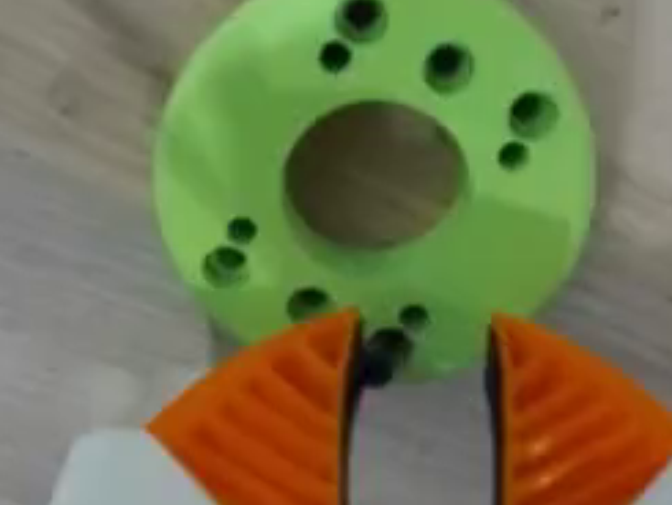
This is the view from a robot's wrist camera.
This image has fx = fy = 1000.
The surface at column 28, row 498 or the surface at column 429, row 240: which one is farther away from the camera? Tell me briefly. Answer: It would be the surface at column 28, row 498.
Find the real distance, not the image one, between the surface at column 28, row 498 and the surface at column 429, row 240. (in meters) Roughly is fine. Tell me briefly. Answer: approx 0.12 m
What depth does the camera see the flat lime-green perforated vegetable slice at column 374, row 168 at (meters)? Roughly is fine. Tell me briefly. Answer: 0.22 m or so.
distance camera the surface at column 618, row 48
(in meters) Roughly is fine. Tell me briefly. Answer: It's roughly 0.21 m from the lens.
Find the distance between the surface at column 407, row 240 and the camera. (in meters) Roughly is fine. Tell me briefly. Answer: I'd estimate 0.22 m.
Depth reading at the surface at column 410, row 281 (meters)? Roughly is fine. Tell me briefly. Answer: 0.21 m from the camera.
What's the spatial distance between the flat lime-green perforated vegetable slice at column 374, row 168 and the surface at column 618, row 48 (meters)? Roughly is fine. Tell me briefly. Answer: Around 0.06 m.
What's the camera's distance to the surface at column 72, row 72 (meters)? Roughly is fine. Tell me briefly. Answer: The camera is 0.21 m from the surface at column 72, row 72.
